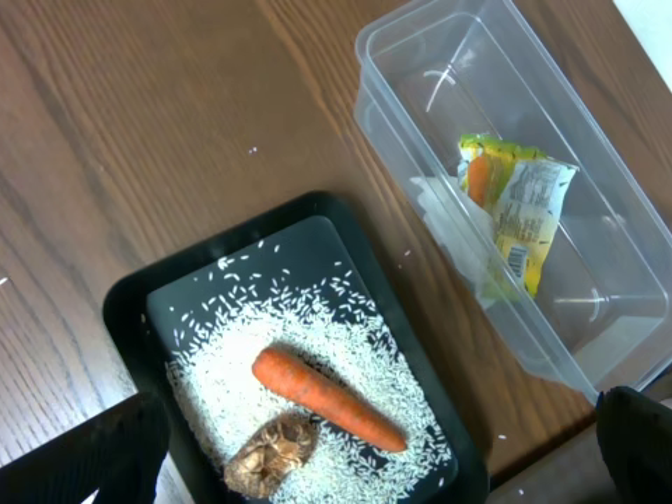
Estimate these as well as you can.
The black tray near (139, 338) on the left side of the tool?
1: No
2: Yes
2
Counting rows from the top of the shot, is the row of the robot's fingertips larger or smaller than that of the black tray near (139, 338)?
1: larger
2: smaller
1
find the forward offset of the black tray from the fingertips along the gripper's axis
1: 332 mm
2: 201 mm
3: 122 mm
2
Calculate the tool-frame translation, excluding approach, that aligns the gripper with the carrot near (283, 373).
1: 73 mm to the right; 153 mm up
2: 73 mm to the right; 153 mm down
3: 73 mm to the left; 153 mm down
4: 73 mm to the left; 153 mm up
3
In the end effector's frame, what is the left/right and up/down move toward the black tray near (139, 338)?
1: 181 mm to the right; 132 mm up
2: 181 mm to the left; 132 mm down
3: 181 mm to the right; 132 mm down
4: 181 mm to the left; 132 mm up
2
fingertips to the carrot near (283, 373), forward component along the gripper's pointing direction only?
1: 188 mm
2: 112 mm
1
